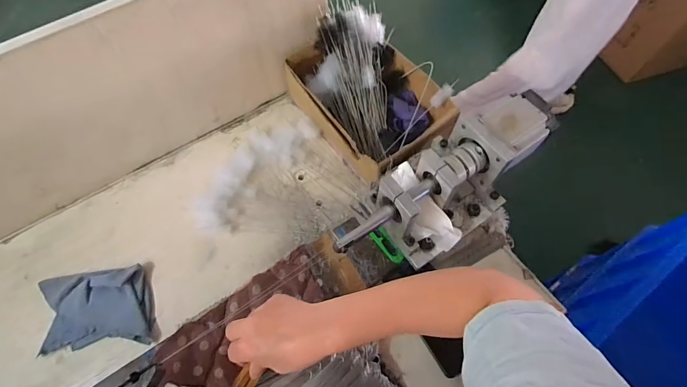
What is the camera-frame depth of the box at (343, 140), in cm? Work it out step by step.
Edge pixels: (310, 44), (407, 160)
Real span across the view ≈ 27.0 cm
Apparent span = √((407 − 310)² + (160 − 44)²) = 151 px
Focal length ≈ 360 px
Depth = focal length × real span ÷ apparent span = 360 × 27.0 ÷ 151 = 64.4 cm
